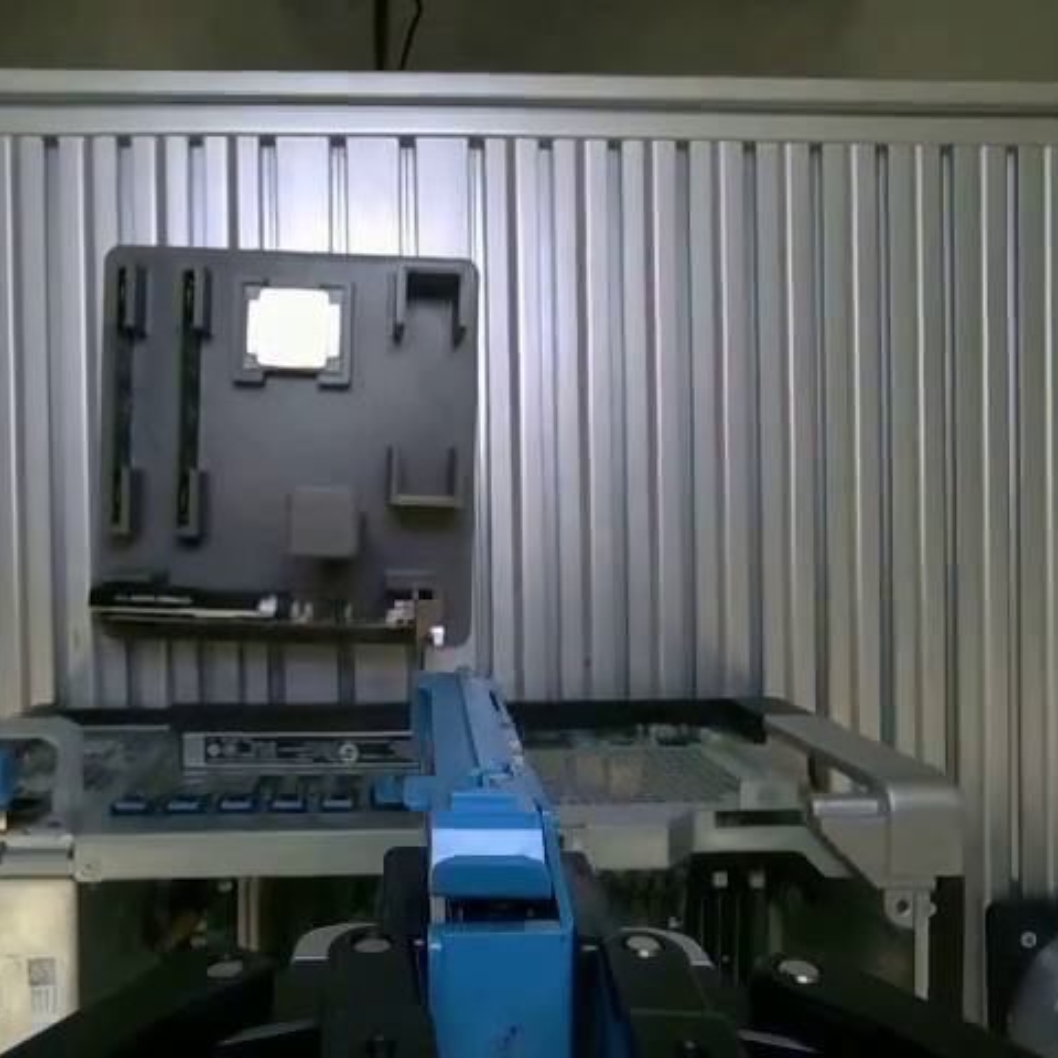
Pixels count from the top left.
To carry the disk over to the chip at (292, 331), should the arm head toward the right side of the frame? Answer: No.
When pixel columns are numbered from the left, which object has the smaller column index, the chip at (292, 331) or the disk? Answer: The chip.
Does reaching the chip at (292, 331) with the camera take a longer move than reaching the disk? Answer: Yes.
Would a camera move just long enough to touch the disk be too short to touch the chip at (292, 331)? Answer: Yes.
